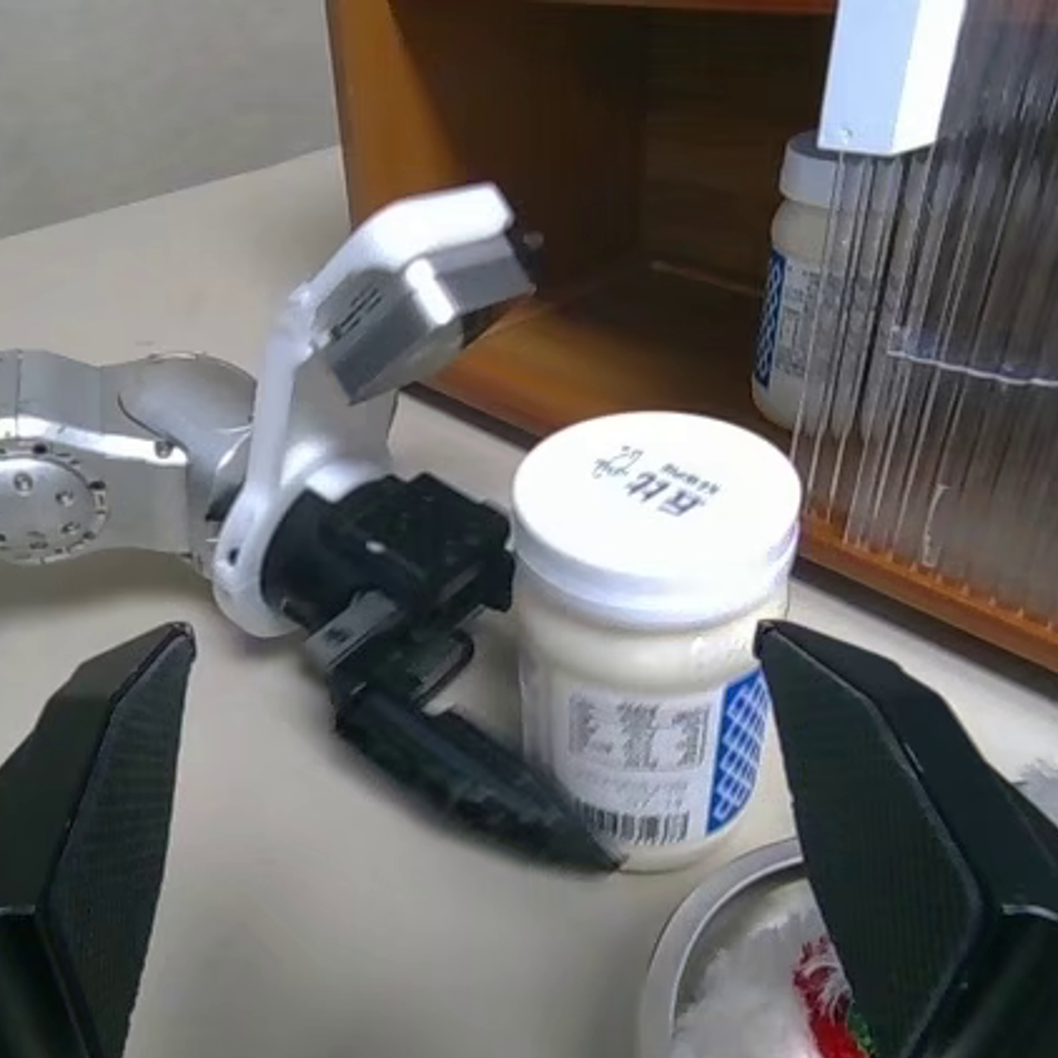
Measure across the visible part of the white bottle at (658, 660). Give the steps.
Real span ~ 10.0 cm
Edge pixels: (658, 414), (658, 868)
Span in pixels = 868 - 414 = 454 px
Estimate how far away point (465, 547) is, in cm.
23.7
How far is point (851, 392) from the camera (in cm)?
25.9
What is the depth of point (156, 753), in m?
0.10
